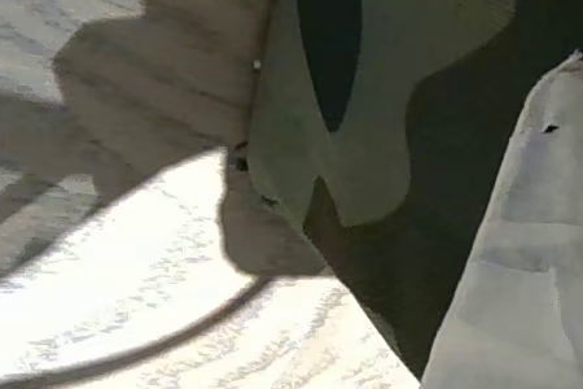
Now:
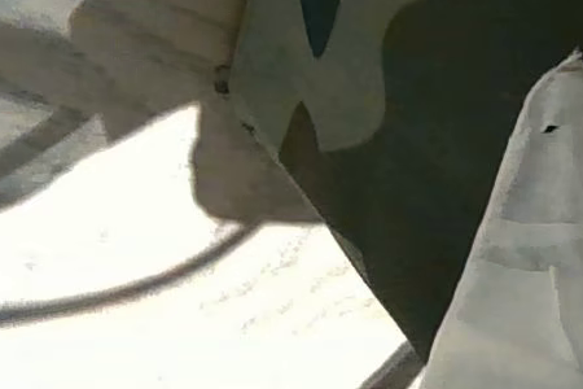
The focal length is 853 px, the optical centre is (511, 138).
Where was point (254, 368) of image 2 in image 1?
out of view
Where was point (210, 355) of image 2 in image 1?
out of view
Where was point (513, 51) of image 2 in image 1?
hidden
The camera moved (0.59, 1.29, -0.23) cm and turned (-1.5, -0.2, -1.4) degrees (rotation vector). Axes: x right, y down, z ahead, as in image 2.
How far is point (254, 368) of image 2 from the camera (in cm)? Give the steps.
Same point in image 1: out of view, so can't triangulate
Depth ≈ 27.8 cm
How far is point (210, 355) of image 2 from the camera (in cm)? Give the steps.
Same point in image 1: out of view, so can't triangulate
Depth ≈ 26.4 cm
